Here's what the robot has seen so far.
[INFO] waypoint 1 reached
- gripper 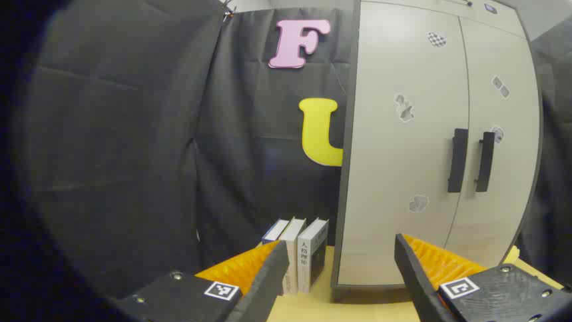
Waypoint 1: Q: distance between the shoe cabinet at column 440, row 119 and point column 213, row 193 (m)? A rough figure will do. 1.06 m.
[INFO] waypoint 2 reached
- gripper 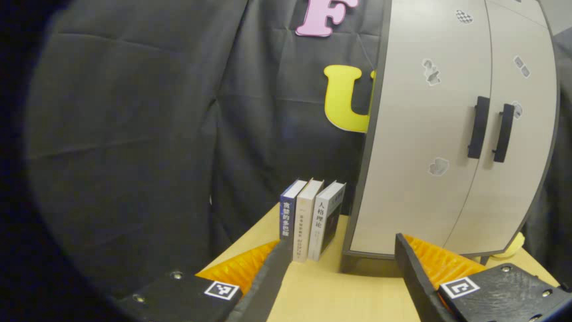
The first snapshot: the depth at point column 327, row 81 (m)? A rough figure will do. 0.99 m.
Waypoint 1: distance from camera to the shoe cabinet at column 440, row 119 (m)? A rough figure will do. 0.36 m.
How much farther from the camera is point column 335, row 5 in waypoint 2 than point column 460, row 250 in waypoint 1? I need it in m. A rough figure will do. 0.49 m.
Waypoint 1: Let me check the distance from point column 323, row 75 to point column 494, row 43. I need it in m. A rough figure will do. 0.82 m.
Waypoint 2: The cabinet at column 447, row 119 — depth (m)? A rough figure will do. 0.34 m.
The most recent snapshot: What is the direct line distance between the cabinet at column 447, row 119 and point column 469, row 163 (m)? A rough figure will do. 0.13 m.
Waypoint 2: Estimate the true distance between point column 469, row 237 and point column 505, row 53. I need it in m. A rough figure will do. 0.58 m.
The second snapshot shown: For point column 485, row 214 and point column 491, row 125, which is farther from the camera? Point column 485, row 214.
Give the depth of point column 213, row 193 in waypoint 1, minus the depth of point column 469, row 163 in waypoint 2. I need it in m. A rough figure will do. 0.73 m.
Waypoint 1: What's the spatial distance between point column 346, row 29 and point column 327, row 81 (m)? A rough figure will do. 0.42 m.
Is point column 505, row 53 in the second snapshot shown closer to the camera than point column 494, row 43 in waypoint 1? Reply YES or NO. YES.
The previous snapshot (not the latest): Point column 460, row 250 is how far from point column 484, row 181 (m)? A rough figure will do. 0.24 m.
